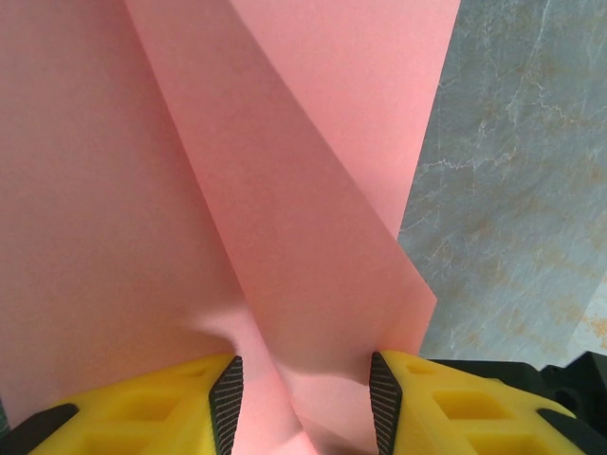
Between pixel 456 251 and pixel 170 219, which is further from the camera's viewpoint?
pixel 456 251

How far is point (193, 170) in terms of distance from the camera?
0.210 feet

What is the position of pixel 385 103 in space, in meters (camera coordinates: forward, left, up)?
(0.088, -0.020, 0.029)

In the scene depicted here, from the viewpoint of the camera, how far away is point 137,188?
0.199 feet

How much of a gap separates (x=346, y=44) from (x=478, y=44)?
0.184 ft

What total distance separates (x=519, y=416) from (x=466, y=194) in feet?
0.307

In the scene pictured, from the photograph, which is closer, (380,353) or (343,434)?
(380,353)

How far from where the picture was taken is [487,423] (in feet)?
0.193

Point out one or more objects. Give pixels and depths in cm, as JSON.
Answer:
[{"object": "sheet", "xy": [143, 209], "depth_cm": 6.3}]

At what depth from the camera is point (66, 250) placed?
58mm

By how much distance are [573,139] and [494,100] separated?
105 millimetres

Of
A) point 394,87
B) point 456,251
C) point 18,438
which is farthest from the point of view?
point 456,251

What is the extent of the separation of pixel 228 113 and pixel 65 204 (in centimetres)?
2.9

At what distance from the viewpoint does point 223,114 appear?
62 mm

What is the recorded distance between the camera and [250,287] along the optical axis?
0.080 metres

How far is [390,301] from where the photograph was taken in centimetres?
9.8

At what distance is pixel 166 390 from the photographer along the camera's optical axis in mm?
70

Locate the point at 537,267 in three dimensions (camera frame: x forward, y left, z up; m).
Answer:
(0.251, -0.162, -0.027)
